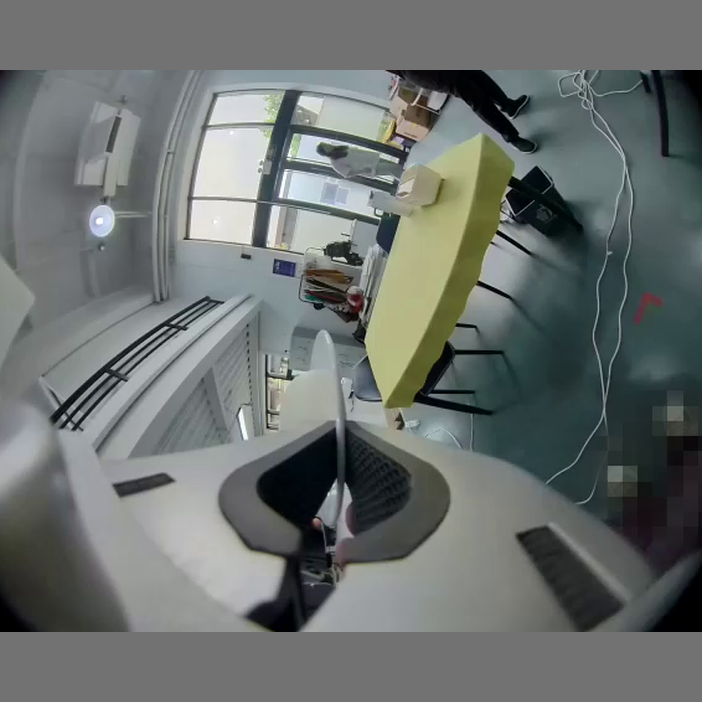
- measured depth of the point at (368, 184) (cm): 280
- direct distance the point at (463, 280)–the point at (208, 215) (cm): 479
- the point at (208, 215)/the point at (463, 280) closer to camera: point at (463, 280)
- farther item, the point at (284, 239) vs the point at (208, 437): point at (284, 239)
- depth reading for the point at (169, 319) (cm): 238
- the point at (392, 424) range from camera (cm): 247
